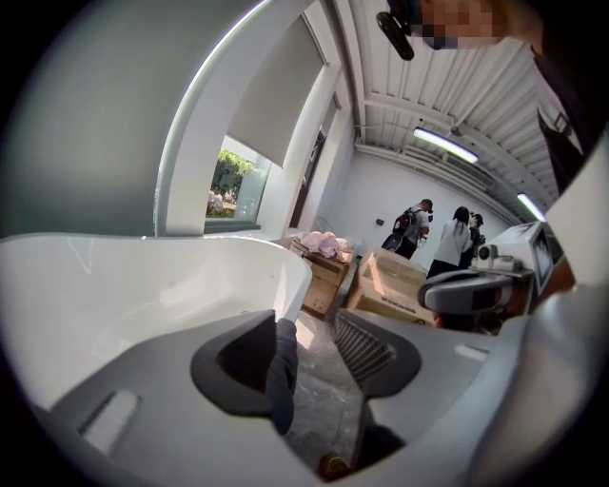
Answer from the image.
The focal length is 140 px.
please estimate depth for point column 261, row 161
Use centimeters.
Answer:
124.6 cm.
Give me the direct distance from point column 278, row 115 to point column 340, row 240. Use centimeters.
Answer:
121.2 cm.
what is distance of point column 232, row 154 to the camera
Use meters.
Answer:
0.944 m.
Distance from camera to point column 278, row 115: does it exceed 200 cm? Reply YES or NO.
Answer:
NO.
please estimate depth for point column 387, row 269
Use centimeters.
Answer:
106.9 cm.
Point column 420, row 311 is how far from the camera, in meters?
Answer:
0.725 m.
